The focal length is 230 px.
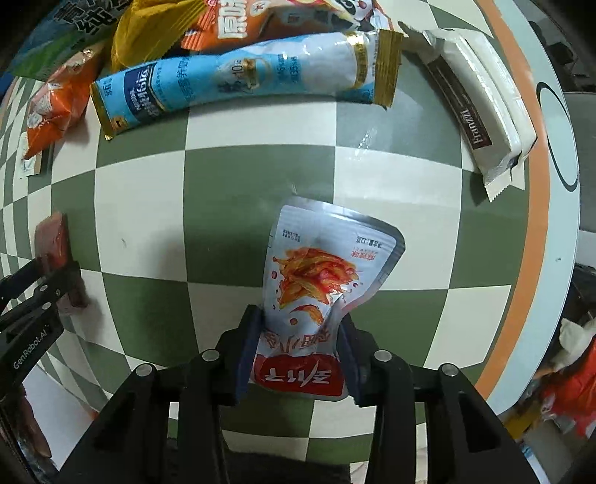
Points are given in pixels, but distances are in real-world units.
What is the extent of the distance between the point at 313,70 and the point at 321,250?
10.5 cm

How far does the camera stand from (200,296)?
6.11 inches

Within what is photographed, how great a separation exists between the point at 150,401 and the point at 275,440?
0.712ft

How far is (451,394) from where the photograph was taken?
5.3cm

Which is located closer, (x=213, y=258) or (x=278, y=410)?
(x=213, y=258)

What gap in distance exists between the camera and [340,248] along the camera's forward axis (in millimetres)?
103

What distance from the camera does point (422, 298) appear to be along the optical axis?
0.15m

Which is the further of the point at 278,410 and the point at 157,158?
the point at 278,410

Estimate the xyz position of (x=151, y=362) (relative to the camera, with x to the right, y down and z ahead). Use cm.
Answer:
(-14.0, 10.7, 17.1)

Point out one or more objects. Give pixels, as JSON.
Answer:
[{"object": "red packet", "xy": [56, 245]}, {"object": "white Franzzi pack", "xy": [481, 100]}]

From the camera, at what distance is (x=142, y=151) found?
130mm

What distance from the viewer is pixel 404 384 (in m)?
0.06

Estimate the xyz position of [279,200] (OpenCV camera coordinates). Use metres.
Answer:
(-0.010, -0.032, 0.139)

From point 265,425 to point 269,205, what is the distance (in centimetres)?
21.5

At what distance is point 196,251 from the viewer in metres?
0.15

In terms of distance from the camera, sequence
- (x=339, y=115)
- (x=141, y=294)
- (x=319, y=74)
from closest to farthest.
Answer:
1. (x=319, y=74)
2. (x=339, y=115)
3. (x=141, y=294)

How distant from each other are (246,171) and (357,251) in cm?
8.4

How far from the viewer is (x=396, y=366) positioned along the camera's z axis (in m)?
0.07
